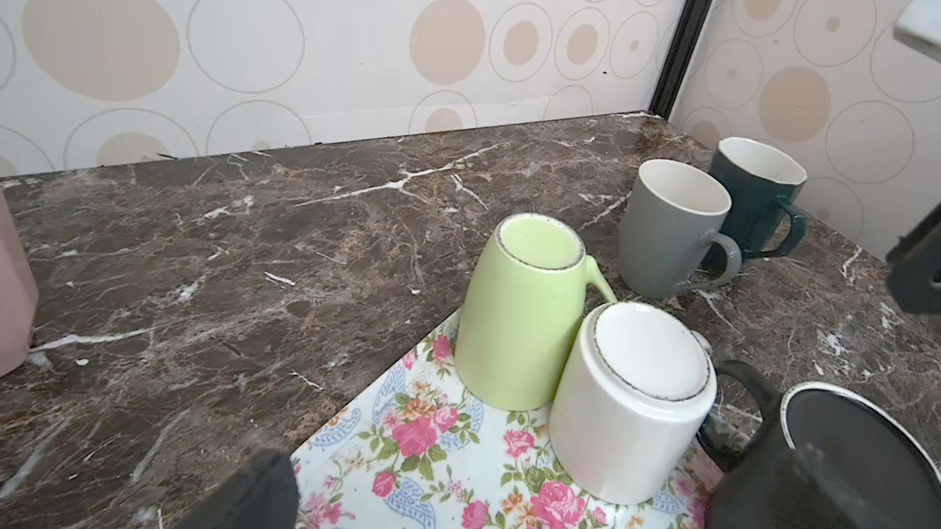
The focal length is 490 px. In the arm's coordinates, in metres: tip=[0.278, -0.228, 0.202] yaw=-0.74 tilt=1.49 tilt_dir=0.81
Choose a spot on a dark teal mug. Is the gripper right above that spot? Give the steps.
Dark teal mug: pixel (757, 197)
Where the gripper would land: below the image
Offset right in the image ≈ 0.238 m
Offset up in the image ≈ 0.330 m
Image right, in the arm's axes = (cos(yaw), sin(yaw)) = (cos(-0.74), sin(-0.74)) = (0.738, -0.674)
Image up, in the arm's axes = (-sin(yaw), cos(yaw)) = (0.674, 0.738)
Move = offset right × image right + offset up × image up = 0.238 × (0.738, -0.674) + 0.330 × (0.674, 0.738) = (0.398, 0.083) m
Goal = tip + move = (0.278, -0.228) + (0.398, 0.083) = (0.676, -0.145) m
Distance to move = √(0.398² + 0.083²) = 0.407 m
Lined up (within 0.02 m)? 0.407 ≥ 0.02, so no
